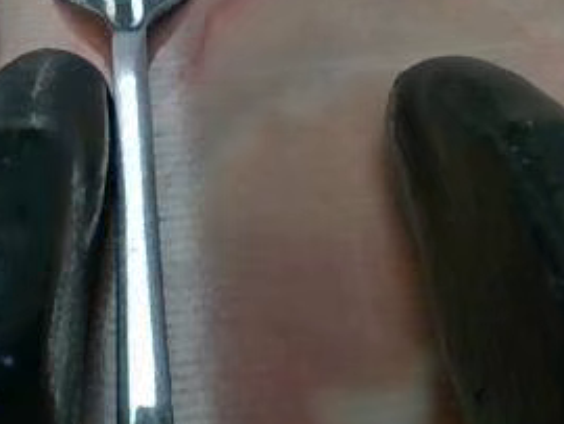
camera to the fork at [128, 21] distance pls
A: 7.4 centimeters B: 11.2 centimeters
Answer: B
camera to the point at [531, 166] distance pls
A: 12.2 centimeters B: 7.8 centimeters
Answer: B
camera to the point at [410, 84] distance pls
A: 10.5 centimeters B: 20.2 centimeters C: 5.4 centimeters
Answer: A
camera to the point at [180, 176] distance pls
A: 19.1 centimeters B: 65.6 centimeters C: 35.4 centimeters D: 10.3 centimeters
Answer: D
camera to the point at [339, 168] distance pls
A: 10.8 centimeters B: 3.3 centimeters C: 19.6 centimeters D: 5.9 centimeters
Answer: A
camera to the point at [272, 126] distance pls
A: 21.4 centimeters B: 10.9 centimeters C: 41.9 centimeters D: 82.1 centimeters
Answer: B
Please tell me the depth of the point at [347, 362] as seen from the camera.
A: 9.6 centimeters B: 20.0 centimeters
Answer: A
